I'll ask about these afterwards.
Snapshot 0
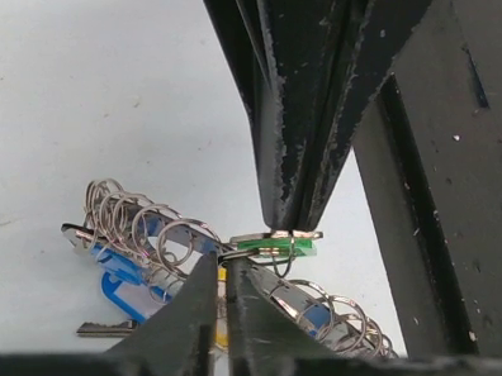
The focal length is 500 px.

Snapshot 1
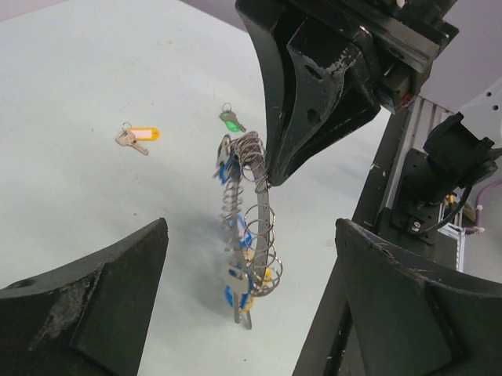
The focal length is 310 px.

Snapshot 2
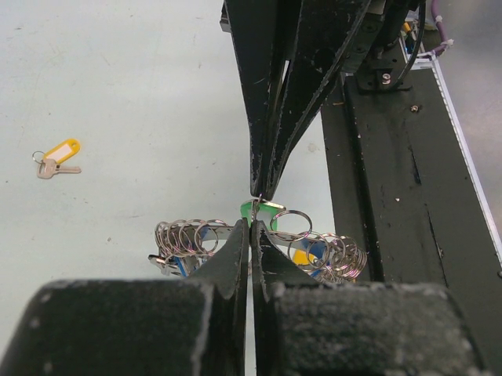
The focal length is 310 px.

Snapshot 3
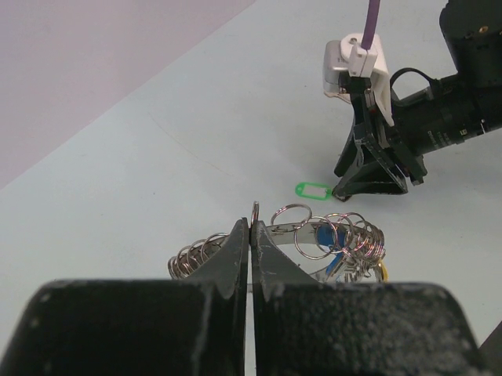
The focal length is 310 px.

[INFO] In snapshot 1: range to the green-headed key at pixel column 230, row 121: 518 millimetres.
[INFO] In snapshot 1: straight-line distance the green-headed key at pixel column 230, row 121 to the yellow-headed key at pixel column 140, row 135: 149 millimetres.
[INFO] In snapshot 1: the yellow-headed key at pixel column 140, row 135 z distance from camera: 455 millimetres.
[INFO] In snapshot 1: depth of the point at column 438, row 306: 68 millimetres.
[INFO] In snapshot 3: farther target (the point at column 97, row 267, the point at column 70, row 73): The point at column 70, row 73.
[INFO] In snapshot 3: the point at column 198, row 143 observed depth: 519 millimetres.
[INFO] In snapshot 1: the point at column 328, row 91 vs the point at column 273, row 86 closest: The point at column 328, row 91.
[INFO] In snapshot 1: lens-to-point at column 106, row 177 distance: 402 millimetres.
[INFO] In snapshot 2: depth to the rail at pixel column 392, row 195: 346 millimetres.
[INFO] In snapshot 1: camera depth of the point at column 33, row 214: 352 millimetres.
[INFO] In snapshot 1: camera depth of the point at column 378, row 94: 143 millimetres.
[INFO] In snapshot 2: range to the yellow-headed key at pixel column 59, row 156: 383 millimetres.
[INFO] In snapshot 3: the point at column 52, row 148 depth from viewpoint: 615 millimetres.
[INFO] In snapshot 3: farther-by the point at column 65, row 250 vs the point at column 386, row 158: 188 millimetres.
